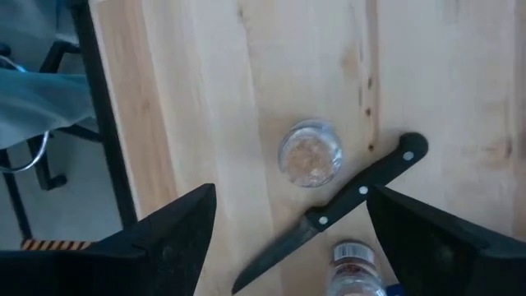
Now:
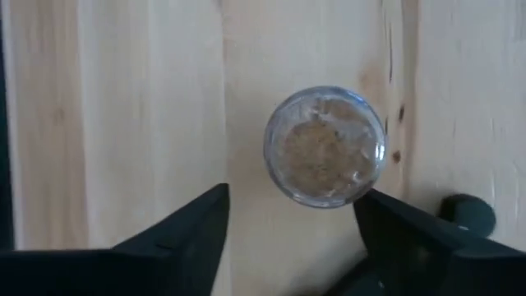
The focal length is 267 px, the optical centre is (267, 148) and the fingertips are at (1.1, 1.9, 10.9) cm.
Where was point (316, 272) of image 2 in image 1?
[322, 192]
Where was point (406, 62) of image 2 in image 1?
[371, 47]
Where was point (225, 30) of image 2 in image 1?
[249, 38]
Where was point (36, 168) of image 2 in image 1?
[135, 137]
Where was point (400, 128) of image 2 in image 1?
[370, 93]
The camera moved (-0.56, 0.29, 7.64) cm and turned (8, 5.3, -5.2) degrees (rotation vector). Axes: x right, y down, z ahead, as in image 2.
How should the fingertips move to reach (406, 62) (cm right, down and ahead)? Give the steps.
Same point in image 1: (371, 47)
Lens distortion: small
Without the rotation = (371, 47) rotated by (-8, -5.3, 5.2) degrees = (347, 98)
Disparity in x = 347 - 406 = -59 px
Pixels from centre = 347 - 267 = 80 px
Depth = (focal length × move right - pixels from centre × move ahead) / disparity = (267 × (-0.56) - 80 × 7.64) / (-59) = (-149.52 - 611.2) / (-59) = -760.72 / (-59) = 12.9 cm
Right of the camera = (x - centre x) × depth / focal length = (406 - 267) × 12.9 / 267 = 6.7 cm
Down from the camera = (y - centre y) × depth / focal length = (62 - 148) × 12.9 / 267 = -4.2 cm
Offset = (right, down, depth) - fingertips = (6.7, -4.2, 12.9) - (1.1, 1.9, 10.9) = (5.6, -6.1, 2.0) cm
Between the fingers? no
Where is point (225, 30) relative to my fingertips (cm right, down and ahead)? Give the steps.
Same point in image 1: (249, 38)
Lens distortion: small
Without the rotation = (249, 38) rotated by (-8, -5.3, 5.2) degrees = (233, 77)
Disparity in y = 77 - 30 = 47 px
Pixels from centre = 77 - 148 = -71 px
Depth = (focal length × move down - pixels from centre × move ahead) / disparity = (267 × 0.29 - (-71) × 7.64) / 47 = (77.43 - (-542.44)) / 47 = 619.87 / 47 = 13.2 cm
Right of the camera = (x - centre x) × depth / focal length = (225 - 267) × 13.2 / 267 = -2.1 cm
Down from the camera = (y - centre y) × depth / focal length = (30 - 148) × 13.2 / 267 = -5.8 cm
Offset = (right, down, depth) - fingertips = (-2.1, -5.8, 13.2) - (1.1, 1.9, 10.9) = (-3.2, -7.7, 2.3) cm
Between the fingers? no
